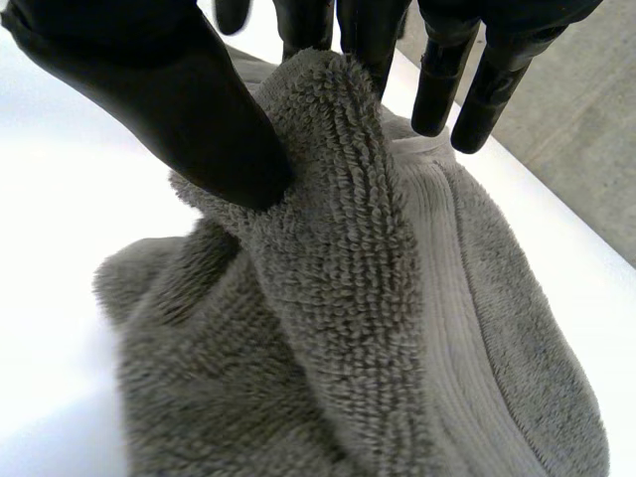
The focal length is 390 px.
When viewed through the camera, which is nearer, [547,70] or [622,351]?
[622,351]

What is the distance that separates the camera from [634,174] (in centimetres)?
54.2

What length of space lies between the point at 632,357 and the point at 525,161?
355 millimetres

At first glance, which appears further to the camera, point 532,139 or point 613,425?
point 532,139

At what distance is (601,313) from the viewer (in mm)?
423

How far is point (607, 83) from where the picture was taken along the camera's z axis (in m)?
0.56

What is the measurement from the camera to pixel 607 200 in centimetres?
56.8

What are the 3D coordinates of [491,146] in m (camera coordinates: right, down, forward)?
(0.292, -0.147, 0.644)

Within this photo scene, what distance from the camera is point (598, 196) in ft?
1.89

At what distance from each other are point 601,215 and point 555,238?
0.14m

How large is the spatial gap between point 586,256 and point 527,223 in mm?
98

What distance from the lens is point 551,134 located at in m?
0.62

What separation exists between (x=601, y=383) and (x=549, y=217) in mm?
254

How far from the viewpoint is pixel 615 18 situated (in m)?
0.54

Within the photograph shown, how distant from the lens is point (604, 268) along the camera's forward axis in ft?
1.66

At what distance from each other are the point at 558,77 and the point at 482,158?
0.18 m

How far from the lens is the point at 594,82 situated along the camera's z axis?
1.861ft

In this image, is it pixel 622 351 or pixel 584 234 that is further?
pixel 584 234

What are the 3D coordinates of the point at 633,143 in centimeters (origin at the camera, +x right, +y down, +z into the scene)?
(44.4, -12.8, 54.0)

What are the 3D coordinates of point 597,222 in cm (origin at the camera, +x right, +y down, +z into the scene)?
(42.3, -2.0, 57.9)

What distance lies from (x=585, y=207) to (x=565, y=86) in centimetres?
18.7
